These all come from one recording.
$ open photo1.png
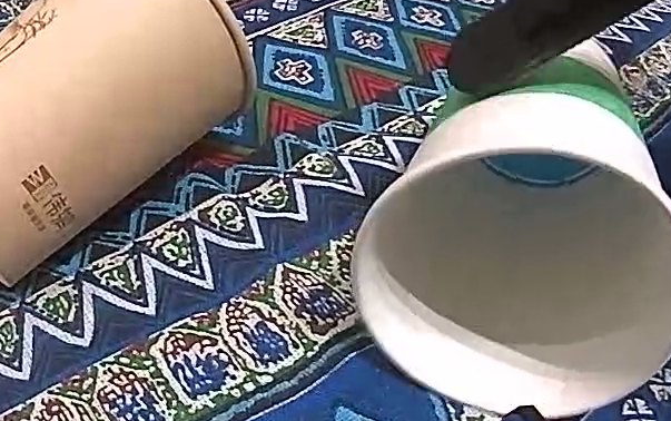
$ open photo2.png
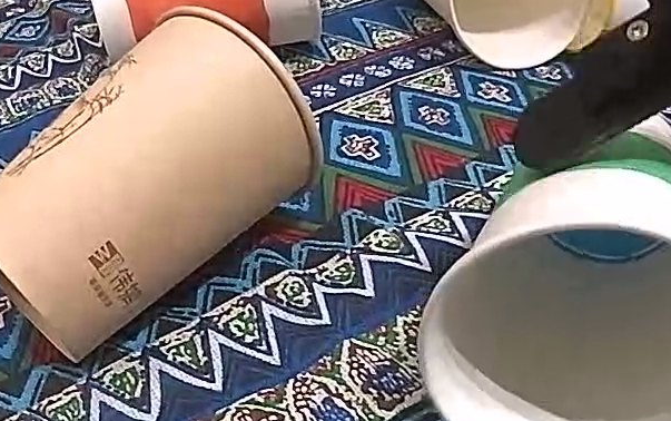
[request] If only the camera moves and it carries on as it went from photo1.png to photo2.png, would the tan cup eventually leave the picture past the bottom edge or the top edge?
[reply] the bottom edge
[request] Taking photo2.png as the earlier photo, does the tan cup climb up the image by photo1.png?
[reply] yes
